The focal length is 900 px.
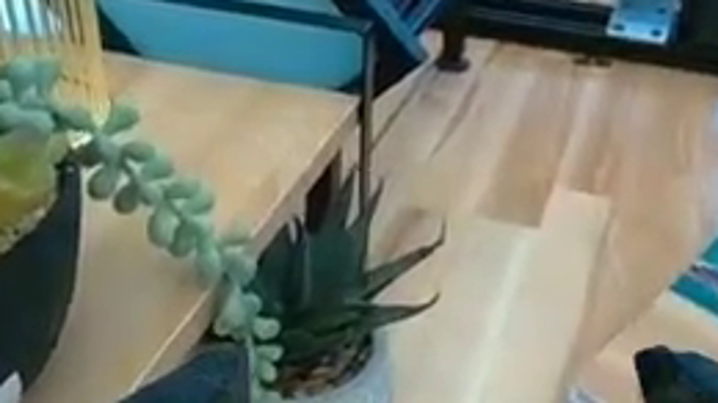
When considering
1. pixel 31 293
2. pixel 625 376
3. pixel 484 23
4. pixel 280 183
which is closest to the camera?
pixel 31 293

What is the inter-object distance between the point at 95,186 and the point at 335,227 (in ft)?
0.441

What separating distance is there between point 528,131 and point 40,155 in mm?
506

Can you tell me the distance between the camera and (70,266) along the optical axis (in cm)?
21.9

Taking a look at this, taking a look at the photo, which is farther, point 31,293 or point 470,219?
point 470,219

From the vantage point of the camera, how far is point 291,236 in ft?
1.175

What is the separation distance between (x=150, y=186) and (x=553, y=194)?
0.386 meters

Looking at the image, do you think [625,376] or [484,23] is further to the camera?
[484,23]

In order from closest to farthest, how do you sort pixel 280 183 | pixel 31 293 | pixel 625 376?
pixel 31 293, pixel 280 183, pixel 625 376

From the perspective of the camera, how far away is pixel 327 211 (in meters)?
0.384

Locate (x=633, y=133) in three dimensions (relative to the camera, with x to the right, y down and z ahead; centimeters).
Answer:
(20.4, -5.0, 66.4)

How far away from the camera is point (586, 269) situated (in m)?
0.531

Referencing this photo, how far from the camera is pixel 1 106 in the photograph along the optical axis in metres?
0.219

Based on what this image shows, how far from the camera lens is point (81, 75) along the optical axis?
1.092 feet

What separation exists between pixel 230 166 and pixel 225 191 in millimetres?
16

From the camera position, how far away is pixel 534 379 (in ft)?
1.497

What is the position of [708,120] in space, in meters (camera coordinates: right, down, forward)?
(0.269, -0.062, 0.685)

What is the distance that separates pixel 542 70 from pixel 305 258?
453 mm

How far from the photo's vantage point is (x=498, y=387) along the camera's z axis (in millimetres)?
451

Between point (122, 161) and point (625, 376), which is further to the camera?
point (625, 376)

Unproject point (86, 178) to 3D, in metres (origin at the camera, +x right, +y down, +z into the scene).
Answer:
(-0.078, -0.006, 0.257)

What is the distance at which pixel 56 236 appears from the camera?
0.207 m

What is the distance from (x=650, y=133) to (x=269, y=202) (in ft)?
1.417
